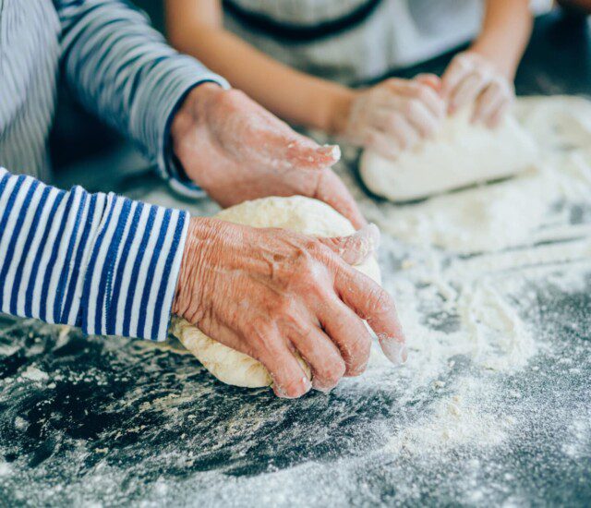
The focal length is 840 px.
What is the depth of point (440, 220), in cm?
74.4
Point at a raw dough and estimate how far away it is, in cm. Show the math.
Location: (264, 218)
Edge pixels: (212, 373), (312, 199)
Span in the image = √((312 − 212)² + (373 − 199)²) = 201 px
Actual span ≈ 14.5 cm
Distance from the camera = focal length × actual span ÷ span in the image = 840 × 14.5 ÷ 201 = 60.6 cm
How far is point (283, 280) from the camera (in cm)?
53.3
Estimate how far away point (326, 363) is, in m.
0.535
